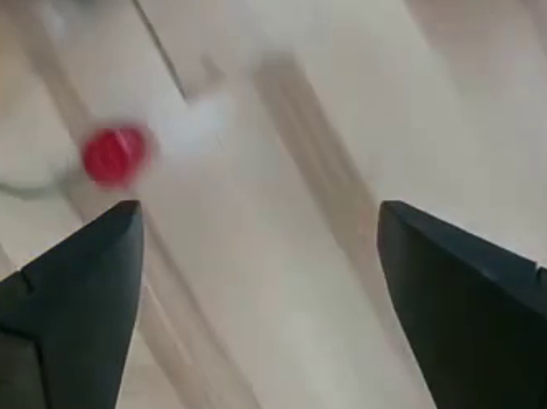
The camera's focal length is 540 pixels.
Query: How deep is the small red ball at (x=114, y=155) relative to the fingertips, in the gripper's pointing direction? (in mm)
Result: 73 millimeters.
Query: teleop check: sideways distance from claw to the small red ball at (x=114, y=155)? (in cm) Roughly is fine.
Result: Left 5 centimeters.
